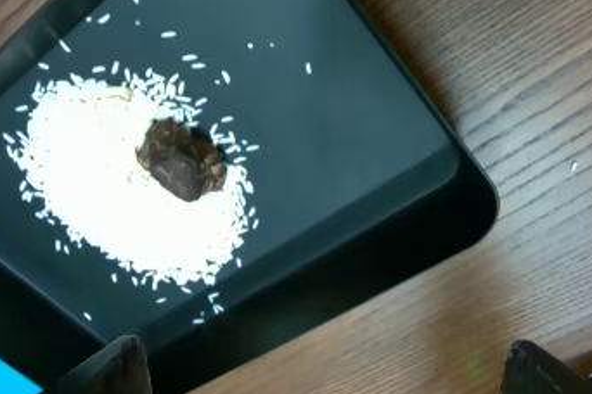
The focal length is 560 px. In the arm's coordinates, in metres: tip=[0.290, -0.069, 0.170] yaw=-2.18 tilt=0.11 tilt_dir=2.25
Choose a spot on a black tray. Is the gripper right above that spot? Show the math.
Black tray: at (374, 199)
Going straight down, the gripper lands at: (336, 40)
Offset right in the picture ≈ 0.020 m
Offset up in the picture ≈ -0.083 m
Picture right, in the arm's axes = (cos(yaw), sin(yaw)) = (cos(-2.18), sin(-2.18)) = (-0.572, -0.820)
Picture up, in the arm's axes = (-sin(yaw), cos(yaw)) = (0.820, -0.572)
Move = offset right · picture right + offset up · picture up = 0.020 · (-0.572, -0.820) + (-0.083) · (0.820, -0.572) = (-0.079, 0.031) m
Goal = tip + move = (0.290, -0.069) + (-0.079, 0.031) = (0.211, -0.038) m
Distance to move = √((-0.079)² + 0.031²) = 0.085 m
Lined up (within 0.02 m)? 0.085 ≥ 0.02, so no
